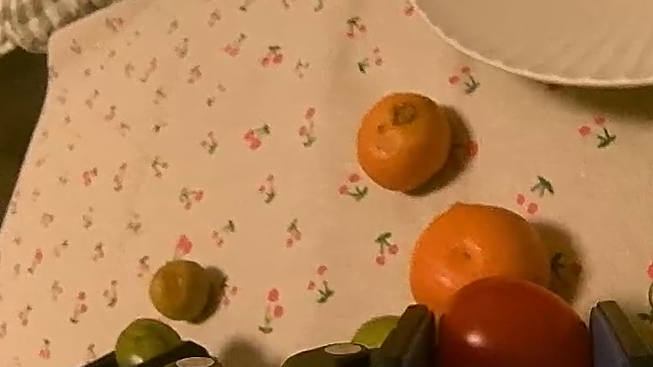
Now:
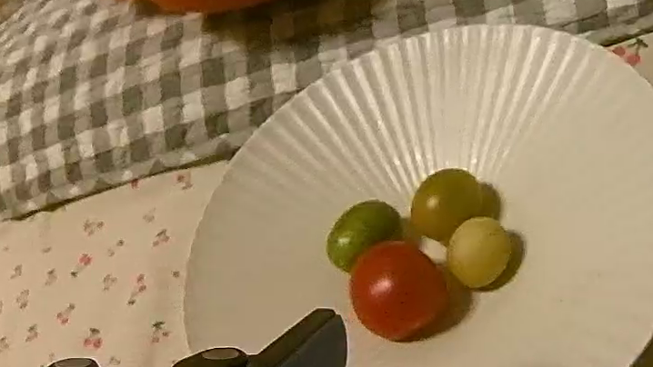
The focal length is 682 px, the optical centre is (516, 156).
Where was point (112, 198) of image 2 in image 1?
out of view
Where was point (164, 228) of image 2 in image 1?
out of view
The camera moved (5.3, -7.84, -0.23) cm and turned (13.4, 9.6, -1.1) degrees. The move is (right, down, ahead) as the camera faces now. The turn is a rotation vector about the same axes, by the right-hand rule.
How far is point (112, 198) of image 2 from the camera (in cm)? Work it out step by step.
In image 1: out of view, so can't triangulate
Depth ~ 37.3 cm
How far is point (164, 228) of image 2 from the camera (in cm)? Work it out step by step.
In image 1: out of view, so can't triangulate
Depth ~ 34.2 cm
